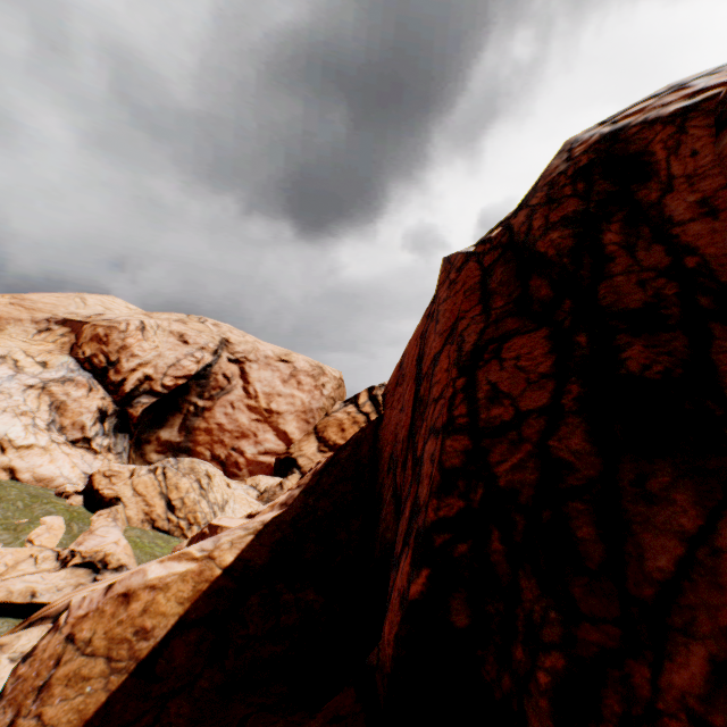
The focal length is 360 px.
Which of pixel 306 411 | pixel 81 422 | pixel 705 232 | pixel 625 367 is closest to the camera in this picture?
pixel 625 367

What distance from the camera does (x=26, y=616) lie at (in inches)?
580

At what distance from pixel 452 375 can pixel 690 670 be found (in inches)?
172

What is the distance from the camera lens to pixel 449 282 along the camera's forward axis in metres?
9.81

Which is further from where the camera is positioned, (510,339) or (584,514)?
(510,339)

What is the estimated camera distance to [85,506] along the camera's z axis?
2377 cm

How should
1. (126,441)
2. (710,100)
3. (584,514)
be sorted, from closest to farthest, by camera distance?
(584,514) → (710,100) → (126,441)

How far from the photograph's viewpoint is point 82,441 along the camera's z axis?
30.8m

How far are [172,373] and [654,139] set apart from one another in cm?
3879

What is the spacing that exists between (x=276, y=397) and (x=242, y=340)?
821cm

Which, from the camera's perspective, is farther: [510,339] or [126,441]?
[126,441]

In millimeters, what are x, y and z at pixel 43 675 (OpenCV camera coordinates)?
(-7443, 7258, 8461)

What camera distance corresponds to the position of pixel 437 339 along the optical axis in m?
8.69

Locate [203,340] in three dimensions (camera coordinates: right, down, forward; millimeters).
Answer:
(-17219, -2512, 39219)

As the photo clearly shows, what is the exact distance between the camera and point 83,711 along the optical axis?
7.96m

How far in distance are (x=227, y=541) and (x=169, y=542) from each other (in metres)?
15.1

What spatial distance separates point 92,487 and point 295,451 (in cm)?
1791

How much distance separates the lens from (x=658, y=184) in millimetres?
6098

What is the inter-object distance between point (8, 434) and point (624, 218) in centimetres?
3731

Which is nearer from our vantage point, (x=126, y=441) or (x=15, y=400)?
(x=15, y=400)

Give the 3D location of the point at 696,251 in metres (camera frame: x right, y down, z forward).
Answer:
(4.62, -1.55, 5.04)

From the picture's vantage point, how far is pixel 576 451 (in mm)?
4555

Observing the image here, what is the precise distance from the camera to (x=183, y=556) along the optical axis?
34.3ft
